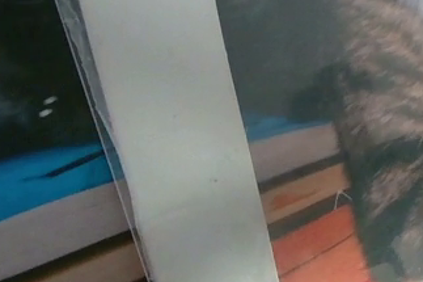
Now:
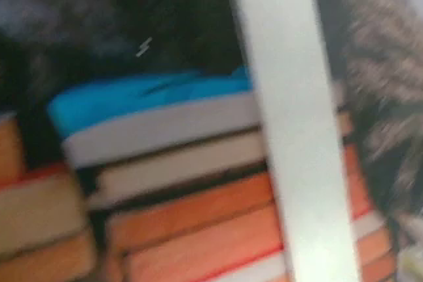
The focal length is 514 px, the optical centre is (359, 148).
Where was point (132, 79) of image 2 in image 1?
[31, 156]
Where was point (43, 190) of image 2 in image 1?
out of view
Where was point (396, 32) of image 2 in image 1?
[403, 50]
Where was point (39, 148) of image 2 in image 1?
out of view
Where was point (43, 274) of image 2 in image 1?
out of view
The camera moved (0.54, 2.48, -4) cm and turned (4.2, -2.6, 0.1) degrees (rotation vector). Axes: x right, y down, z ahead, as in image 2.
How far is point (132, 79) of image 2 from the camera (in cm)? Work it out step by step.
Match in image 1: (31, 156)
Lens distortion: too large to triangulate
Depth ~ 12.6 cm
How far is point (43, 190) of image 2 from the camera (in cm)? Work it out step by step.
Match in image 1: out of view, so can't triangulate
Depth ~ 11.3 cm
